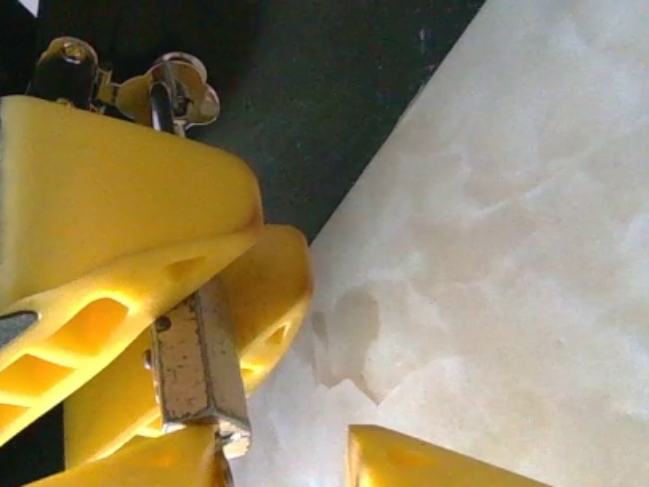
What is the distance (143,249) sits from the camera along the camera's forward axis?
0.278ft

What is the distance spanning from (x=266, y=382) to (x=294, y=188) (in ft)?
0.252

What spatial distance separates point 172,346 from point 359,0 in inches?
2.95

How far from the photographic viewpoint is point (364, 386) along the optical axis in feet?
0.512

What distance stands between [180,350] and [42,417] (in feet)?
0.155

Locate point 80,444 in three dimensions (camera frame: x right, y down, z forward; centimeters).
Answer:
(-4.7, 3.9, 11.9)

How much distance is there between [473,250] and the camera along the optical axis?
12.4 centimetres

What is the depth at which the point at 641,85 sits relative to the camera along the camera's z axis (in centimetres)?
9.4

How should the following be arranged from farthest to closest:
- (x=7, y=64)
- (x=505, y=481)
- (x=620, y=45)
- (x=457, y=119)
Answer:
(x=7, y=64), (x=457, y=119), (x=620, y=45), (x=505, y=481)

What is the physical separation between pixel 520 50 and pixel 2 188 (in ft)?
0.305

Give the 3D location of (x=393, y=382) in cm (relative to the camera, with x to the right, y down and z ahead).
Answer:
(1.5, 3.1, 14.5)

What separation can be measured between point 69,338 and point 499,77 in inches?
3.59

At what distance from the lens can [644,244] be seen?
0.090m

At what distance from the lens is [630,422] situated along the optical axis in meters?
0.089

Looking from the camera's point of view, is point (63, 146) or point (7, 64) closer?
point (63, 146)

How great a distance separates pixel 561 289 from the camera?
103 millimetres

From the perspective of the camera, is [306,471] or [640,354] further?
[306,471]

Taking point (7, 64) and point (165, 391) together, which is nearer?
point (165, 391)

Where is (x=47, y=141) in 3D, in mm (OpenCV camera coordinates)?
(-40, -14, 87)

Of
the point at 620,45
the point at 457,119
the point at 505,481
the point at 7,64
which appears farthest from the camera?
the point at 7,64

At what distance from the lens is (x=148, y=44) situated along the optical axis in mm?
121

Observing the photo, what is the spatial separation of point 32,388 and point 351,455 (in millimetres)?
48

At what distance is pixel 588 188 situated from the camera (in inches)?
3.96
